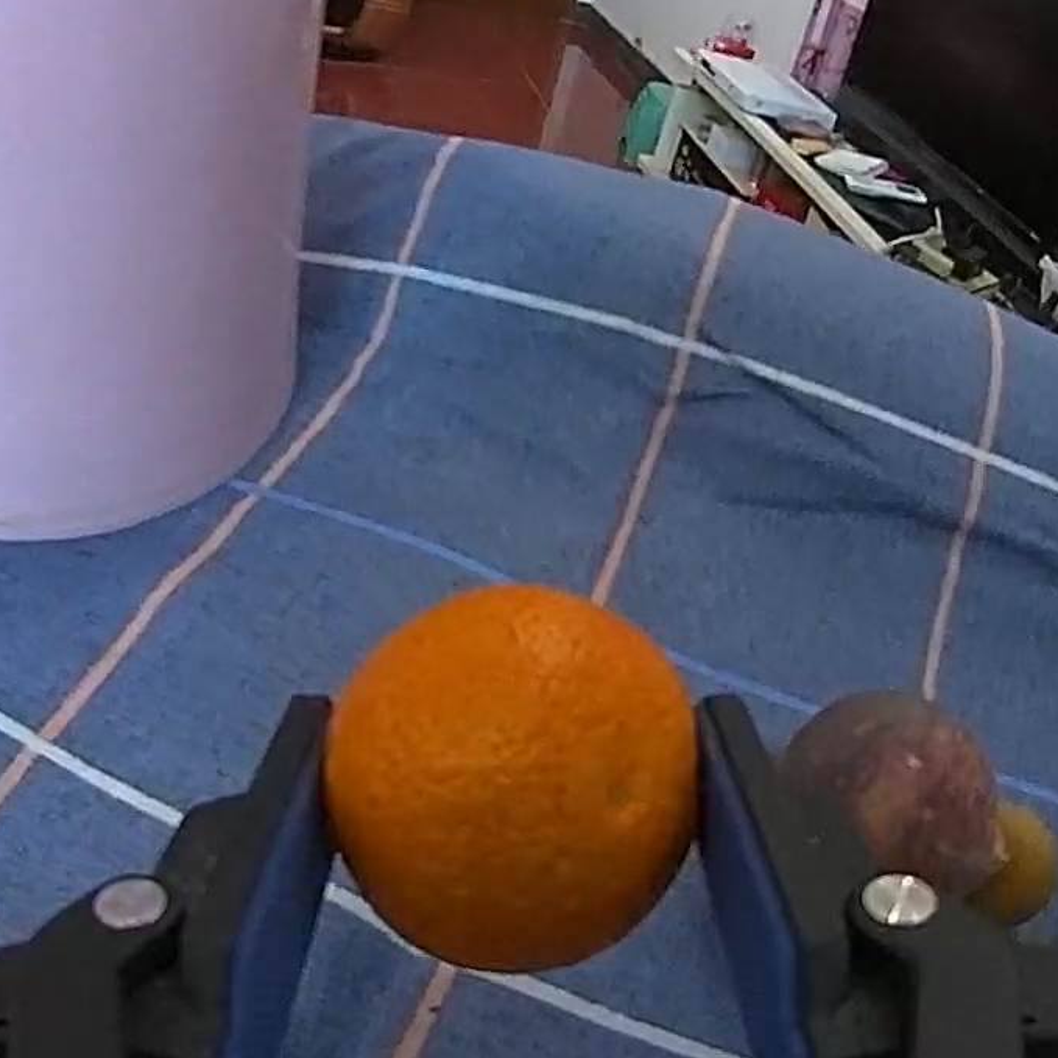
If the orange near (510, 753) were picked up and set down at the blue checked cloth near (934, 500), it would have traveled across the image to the right.
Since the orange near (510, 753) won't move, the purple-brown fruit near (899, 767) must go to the left in the image to meet it.
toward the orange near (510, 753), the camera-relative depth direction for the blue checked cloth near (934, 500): closer
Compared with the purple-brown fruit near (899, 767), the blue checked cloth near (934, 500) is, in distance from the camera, farther.
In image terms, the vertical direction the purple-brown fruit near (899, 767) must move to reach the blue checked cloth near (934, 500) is up.
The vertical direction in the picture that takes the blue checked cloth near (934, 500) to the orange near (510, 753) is down.
